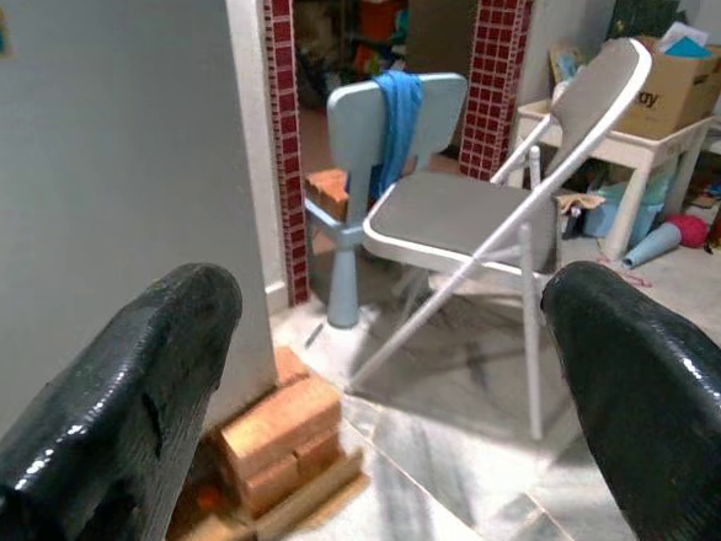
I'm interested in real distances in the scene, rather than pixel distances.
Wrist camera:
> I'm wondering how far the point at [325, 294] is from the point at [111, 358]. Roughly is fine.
About 1.35 m.
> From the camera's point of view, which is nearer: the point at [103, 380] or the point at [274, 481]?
The point at [103, 380].
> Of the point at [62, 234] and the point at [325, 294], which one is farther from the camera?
The point at [325, 294].
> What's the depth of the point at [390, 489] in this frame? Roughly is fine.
About 0.92 m.
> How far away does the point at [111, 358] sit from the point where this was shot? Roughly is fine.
About 0.06 m.
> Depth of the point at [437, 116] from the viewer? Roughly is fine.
About 1.14 m.
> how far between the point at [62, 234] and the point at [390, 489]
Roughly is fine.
About 0.71 m.
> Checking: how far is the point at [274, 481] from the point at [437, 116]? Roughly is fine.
About 0.84 m.
